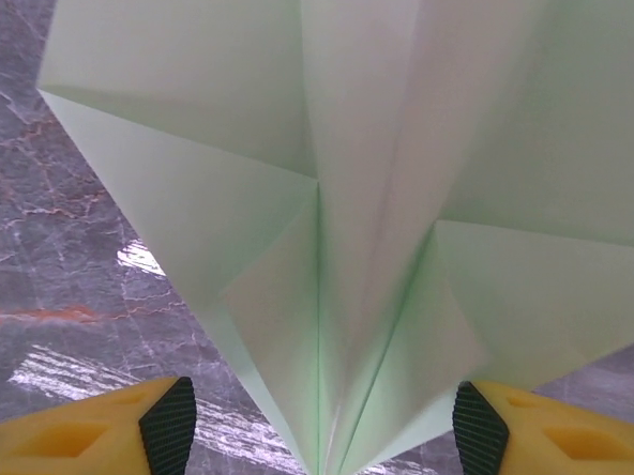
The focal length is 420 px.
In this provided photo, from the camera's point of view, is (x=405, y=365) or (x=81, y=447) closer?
(x=81, y=447)

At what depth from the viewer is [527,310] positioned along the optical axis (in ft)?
0.259

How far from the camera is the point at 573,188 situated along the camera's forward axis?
81 mm

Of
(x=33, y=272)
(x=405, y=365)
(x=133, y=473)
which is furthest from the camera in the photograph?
(x=33, y=272)

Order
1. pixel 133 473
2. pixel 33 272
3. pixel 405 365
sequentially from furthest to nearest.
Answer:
pixel 33 272 → pixel 405 365 → pixel 133 473

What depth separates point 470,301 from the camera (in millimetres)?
82

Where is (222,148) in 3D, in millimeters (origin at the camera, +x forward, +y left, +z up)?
(82, 19, 18)

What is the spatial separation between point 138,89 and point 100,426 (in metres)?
0.059

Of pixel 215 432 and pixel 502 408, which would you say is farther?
pixel 215 432

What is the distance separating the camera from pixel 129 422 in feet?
0.230

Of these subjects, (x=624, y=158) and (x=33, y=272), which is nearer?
(x=624, y=158)

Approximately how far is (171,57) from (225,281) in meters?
0.045

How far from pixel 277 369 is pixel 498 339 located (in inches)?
2.02

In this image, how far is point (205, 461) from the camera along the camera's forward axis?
13.6 cm

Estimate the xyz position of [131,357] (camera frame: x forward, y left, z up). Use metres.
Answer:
(0.127, 0.056, -0.037)

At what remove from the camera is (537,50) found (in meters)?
0.079

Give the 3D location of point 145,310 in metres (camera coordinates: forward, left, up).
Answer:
(0.121, 0.050, -0.021)

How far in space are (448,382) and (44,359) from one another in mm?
124

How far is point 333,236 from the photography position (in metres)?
0.090

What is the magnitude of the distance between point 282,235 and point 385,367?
0.139ft

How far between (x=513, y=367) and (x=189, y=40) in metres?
0.088

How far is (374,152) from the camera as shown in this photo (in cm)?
7.9

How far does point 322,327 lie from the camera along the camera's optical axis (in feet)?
0.336
